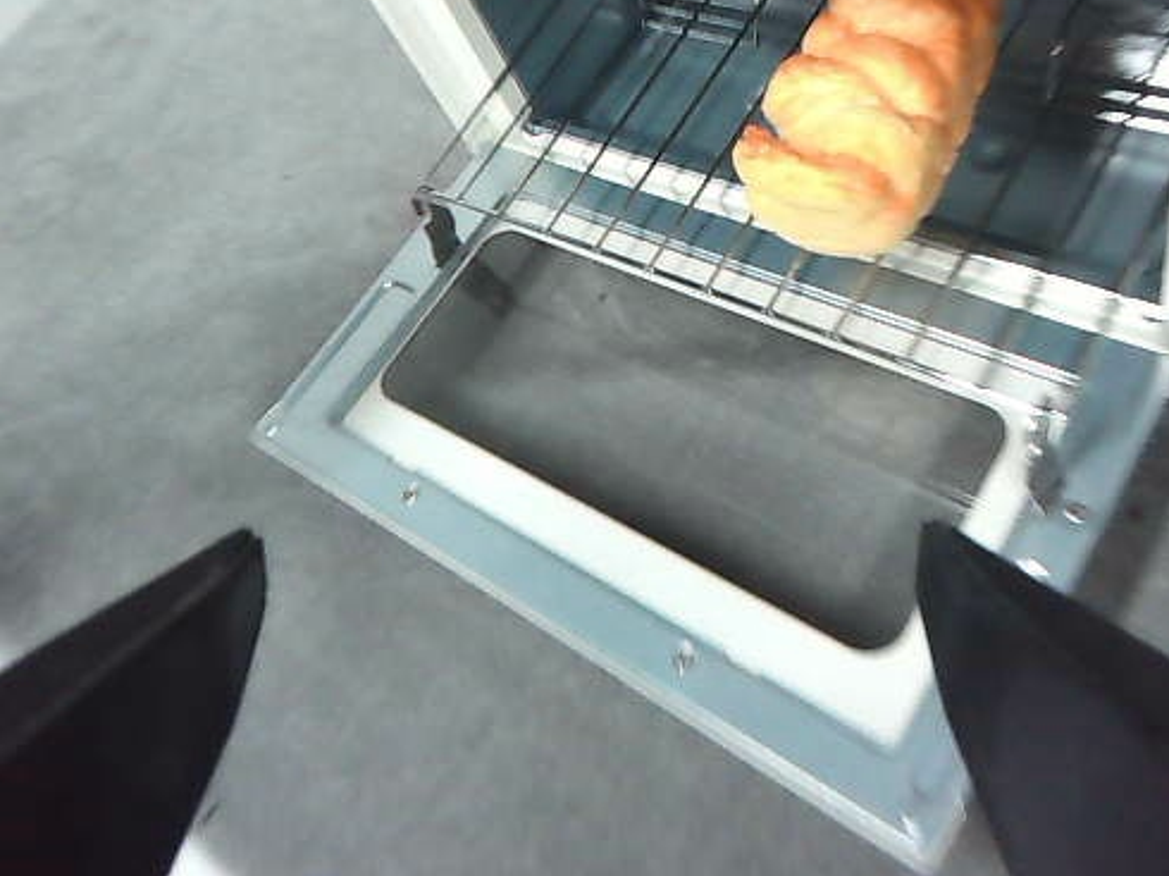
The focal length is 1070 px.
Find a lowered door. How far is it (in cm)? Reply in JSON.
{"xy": [523, 519], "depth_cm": 36.7}
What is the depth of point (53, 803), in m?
0.083
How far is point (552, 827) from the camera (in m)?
0.346
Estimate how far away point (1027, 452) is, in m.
0.316
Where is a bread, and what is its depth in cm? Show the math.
Pixel: (879, 91)
Edges: (800, 48), (964, 136)
Apparent span = √((964 − 800)² + (136 − 48)²) = 186 px
Real span ≈ 5.5 cm
Distance = focal length × real span / apparent span = 1070 × 5.5 / 186 = 31.6 cm
